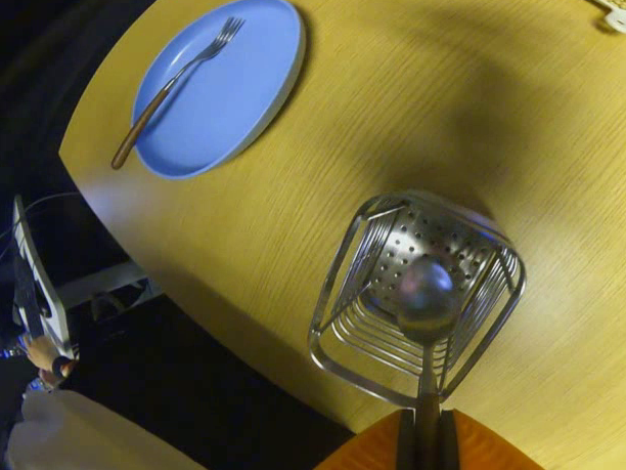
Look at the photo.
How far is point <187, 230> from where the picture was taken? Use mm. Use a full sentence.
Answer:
The range from the camera to point <187, 230> is 318 millimetres.
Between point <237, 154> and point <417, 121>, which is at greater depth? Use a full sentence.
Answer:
Between point <237, 154> and point <417, 121>, the one lying at greater depth is point <237, 154>.
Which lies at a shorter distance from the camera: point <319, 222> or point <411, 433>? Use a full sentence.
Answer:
Between point <411, 433> and point <319, 222>, the nearer to the camera turns out to be point <411, 433>.
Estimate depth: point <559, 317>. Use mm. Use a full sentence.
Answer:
From the viewpoint of this photo, point <559, 317> is 173 millimetres away.
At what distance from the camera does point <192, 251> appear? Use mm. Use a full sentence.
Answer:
The depth of point <192, 251> is 318 millimetres.
